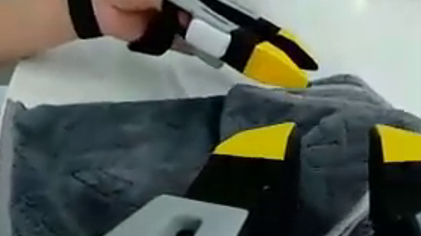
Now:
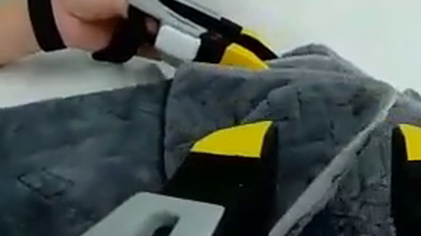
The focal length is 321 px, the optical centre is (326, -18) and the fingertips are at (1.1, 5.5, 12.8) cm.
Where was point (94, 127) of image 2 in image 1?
[147, 133]
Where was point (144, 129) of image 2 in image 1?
[196, 140]
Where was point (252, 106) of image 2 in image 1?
[300, 128]
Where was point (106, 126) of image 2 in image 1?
[159, 133]
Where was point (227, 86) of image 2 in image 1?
[278, 110]
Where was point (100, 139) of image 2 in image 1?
[154, 146]
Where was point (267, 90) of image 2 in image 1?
[317, 116]
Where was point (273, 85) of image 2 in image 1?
[321, 113]
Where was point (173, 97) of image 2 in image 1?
[227, 115]
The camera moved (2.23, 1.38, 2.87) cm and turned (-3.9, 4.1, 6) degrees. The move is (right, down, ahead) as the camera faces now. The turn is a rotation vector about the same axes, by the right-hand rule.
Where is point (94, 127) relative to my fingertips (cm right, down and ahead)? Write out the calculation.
In image 1: (147, 133)
Lens distortion: too large to triangulate
Depth by eye ≈ 14.9 cm
Right of the camera ≈ -14.9 cm
Down from the camera ≈ 9.3 cm
From the fingertips = (right, down, depth) − fingertips = (-14.9, 9.3, 14.9) − (1.1, 5.5, 12.8) = (-16.0, 3.8, 2.1) cm
Is that point where the fingertips would close? no
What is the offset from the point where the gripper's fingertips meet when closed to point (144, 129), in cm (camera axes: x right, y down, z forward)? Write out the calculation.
In image 1: (196, 140)
Lens distortion: too large to triangulate
Depth by eye ≈ 16.4 cm
Right of the camera ≈ -11.6 cm
Down from the camera ≈ 9.4 cm
From the fingertips = (right, down, depth) − fingertips = (-11.6, 9.4, 16.4) − (1.1, 5.5, 12.8) = (-12.7, 3.9, 3.6) cm
Is that point where the fingertips would close? no
